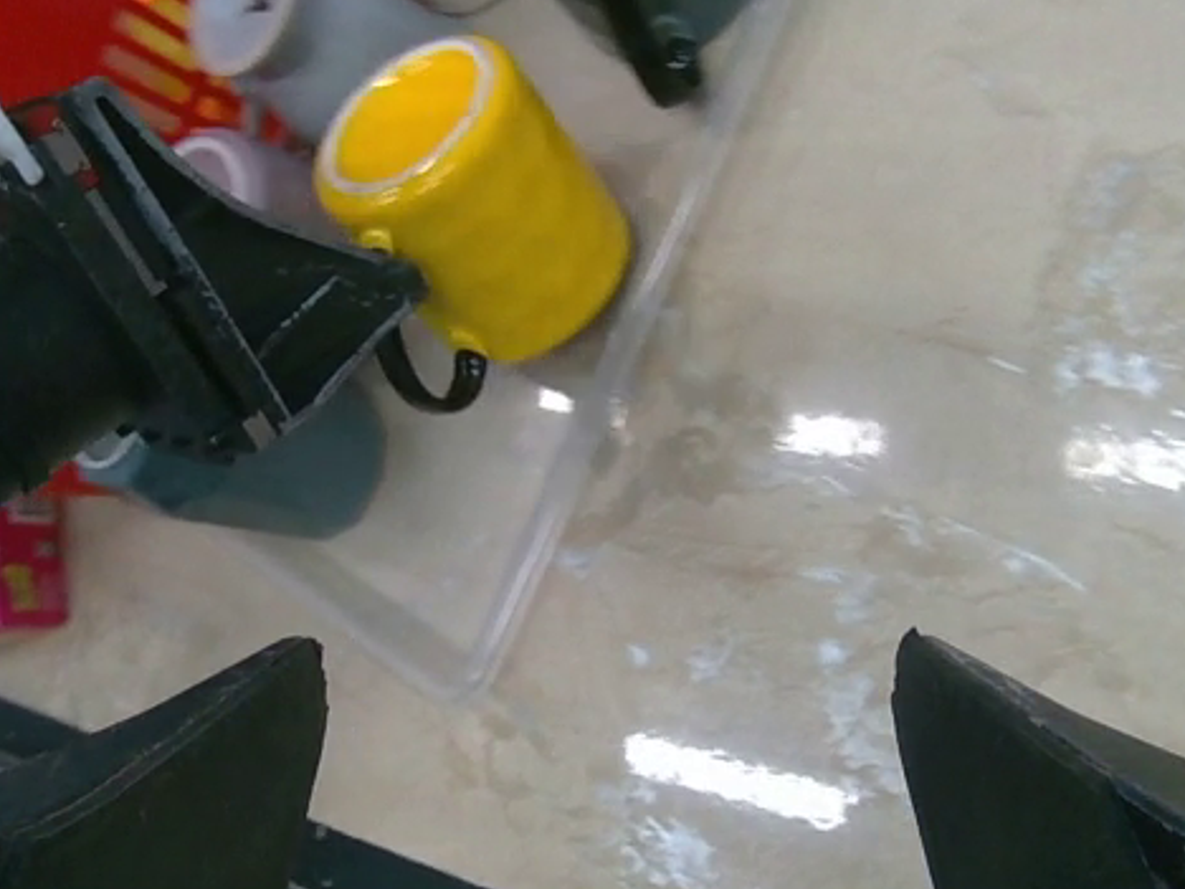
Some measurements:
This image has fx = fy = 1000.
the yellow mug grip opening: 6.9cm.
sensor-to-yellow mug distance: 31.6cm.
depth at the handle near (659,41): 34.5cm.
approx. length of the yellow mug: 11.3cm.
